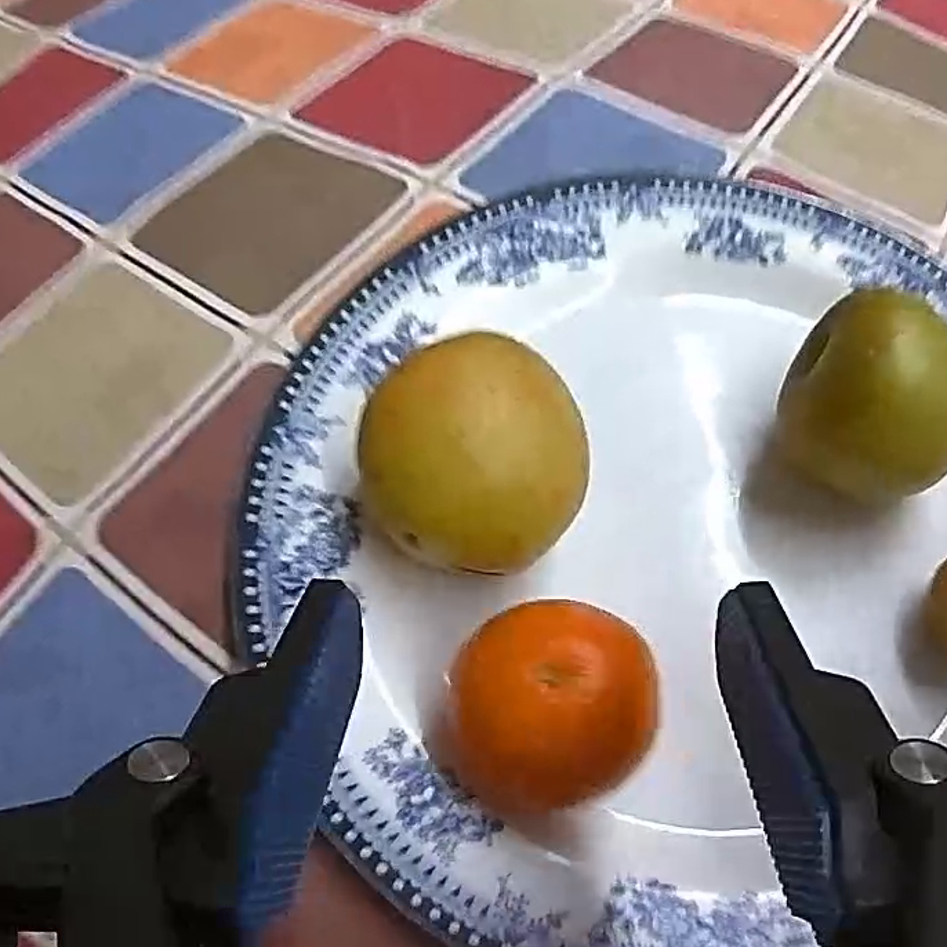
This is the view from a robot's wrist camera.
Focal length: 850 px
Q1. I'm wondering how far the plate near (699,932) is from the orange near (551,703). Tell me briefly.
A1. As the crow flies, the orange near (551,703) to the plate near (699,932) is 56 millimeters.

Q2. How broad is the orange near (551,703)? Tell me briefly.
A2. A gripper closing on the orange near (551,703) needs an opening of about 39 millimeters.

